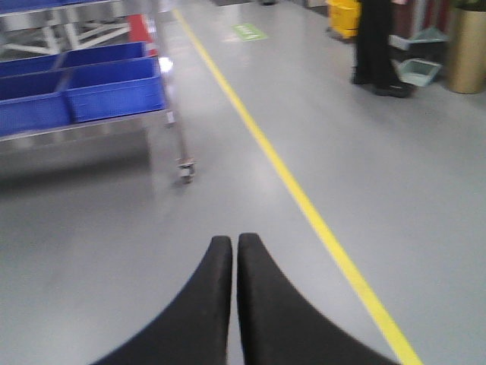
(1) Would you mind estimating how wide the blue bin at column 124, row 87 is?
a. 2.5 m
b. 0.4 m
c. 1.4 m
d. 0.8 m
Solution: b
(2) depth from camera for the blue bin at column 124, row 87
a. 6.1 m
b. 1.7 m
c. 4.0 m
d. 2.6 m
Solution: b
